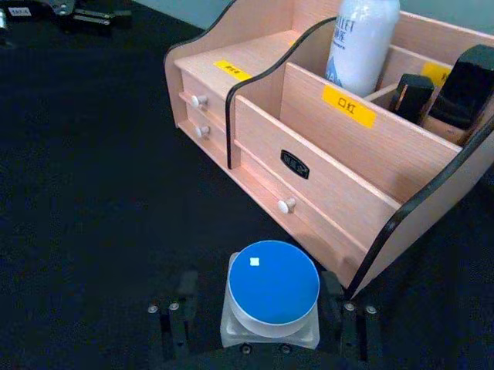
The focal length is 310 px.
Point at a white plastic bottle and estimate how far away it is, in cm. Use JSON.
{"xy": [366, 22], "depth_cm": 21.4}
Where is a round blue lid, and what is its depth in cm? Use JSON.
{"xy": [273, 281], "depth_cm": 17.6}
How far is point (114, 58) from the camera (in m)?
0.524
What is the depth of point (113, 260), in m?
0.248
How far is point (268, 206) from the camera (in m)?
0.282
